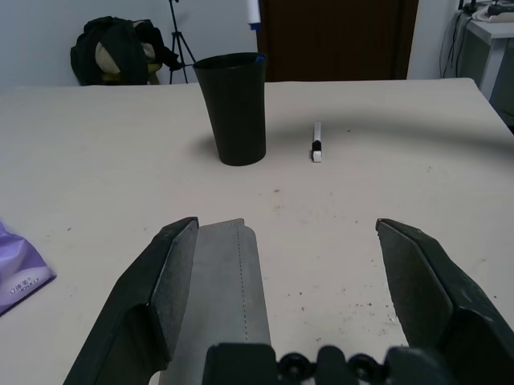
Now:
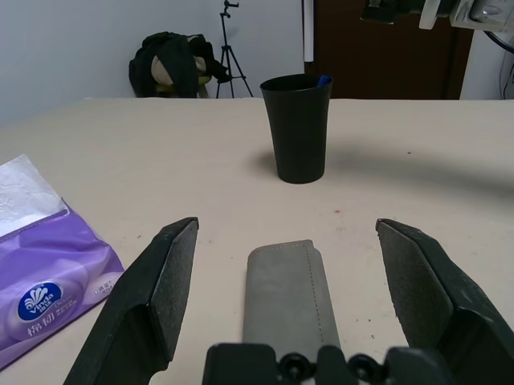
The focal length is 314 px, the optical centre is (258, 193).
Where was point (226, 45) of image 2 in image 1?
[176, 31]
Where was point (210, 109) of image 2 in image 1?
[155, 95]
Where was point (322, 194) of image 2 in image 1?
[263, 175]
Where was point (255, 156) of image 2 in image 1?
[198, 141]
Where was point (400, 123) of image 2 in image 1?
[343, 103]
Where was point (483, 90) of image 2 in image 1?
[426, 71]
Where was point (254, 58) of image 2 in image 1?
[207, 44]
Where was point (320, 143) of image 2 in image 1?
[259, 123]
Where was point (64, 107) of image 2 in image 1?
out of view
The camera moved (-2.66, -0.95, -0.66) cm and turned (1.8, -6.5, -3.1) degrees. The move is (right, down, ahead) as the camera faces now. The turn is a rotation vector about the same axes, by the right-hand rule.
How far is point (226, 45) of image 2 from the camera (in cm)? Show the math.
In image 1: (176, 31)
Lens distortion: small
With the camera's turn undone = (176, 31) rotated by (-1.8, 6.5, 3.1) degrees = (222, 43)
Disparity in x = 222 - 226 = -4 px, too small to triangulate
Depth by eye ≈ 219.4 cm
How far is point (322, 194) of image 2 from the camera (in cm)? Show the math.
In image 1: (263, 175)
Lens distortion: small
With the camera's turn undone = (263, 175) rotated by (-1.8, 6.5, 3.1) degrees = (300, 186)
Disparity in x = 300 - 322 = -22 px
Pixels from centre = 300 - 258 = 42 px
Depth = (focal length · move right - pixels from centre · move ahead) / disparity = (314 · (-2.66) - 42 · (-0.66)) / (-22) = (-835.24 - (-27.72)) / (-22) = -807.52 / (-22) = 36.7 cm
